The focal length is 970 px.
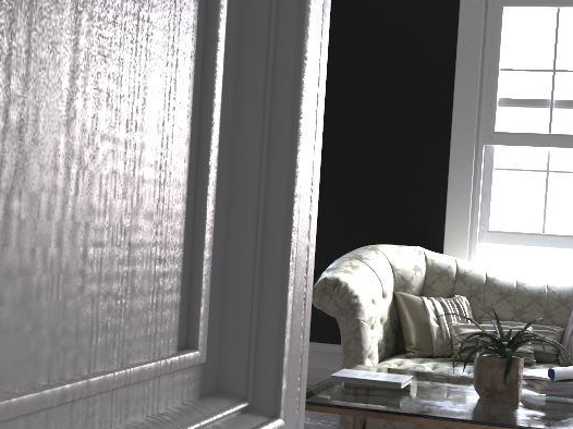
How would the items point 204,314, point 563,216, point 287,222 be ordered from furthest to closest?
point 563,216
point 287,222
point 204,314

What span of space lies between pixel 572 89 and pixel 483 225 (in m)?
1.16

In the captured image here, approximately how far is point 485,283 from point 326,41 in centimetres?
559

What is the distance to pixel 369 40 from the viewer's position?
291 inches

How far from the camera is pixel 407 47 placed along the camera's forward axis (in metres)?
7.30

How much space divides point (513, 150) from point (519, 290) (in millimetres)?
1169

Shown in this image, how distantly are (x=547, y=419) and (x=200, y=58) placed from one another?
3042 millimetres

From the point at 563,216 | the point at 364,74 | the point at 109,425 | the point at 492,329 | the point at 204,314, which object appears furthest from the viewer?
the point at 364,74

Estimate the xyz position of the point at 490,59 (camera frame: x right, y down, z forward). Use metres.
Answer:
(1.49, -1.13, 6.98)

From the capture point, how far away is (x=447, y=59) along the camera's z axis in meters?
7.20

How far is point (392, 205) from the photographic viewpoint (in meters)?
7.30

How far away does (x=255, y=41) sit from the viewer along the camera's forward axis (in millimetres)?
887

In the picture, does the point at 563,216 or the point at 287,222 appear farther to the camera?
the point at 563,216

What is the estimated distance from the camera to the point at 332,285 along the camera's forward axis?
570 cm

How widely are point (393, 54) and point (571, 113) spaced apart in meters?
1.42

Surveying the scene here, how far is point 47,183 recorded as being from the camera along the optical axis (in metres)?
0.61

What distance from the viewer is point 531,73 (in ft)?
22.7

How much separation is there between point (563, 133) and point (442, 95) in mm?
952

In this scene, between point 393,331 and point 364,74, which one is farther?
point 364,74

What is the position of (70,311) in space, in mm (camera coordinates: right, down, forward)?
(-141, 64, 645)

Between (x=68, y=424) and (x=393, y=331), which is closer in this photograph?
(x=68, y=424)

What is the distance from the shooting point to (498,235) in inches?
275

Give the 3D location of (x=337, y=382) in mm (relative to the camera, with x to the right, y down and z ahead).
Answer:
(218, 725, 4130)
